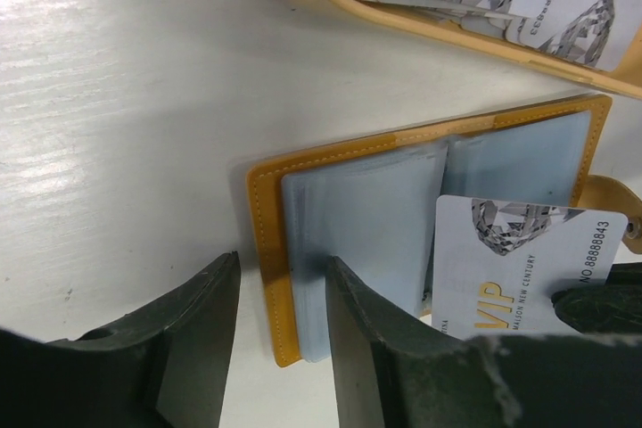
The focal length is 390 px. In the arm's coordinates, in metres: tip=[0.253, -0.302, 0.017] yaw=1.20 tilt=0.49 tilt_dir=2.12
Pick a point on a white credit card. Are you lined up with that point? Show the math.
White credit card: at (518, 259)
Where the gripper would land: (278, 252)
Offset right in the picture ~ 0.080 m
Offset up in the picture ~ 0.006 m
Picture right, in the arm's axes = (cos(yaw), sin(yaw)) = (cos(1.20), sin(1.20)) = (0.362, 0.932)
Picture up, in the arm's axes = (-sin(yaw), cos(yaw)) = (-0.932, 0.362)
Move = offset right * picture right + offset up * picture up = 0.080 * (0.362, 0.932) + 0.006 * (-0.932, 0.362) = (0.023, 0.077) m
Goal = tip + move = (0.253, -0.302) + (0.023, 0.077) = (0.276, -0.225) m
Distance to move = sqrt(0.023**2 + 0.077**2) = 0.080 m
Lined up (within 0.02 m)? 0.080 >= 0.02, so no
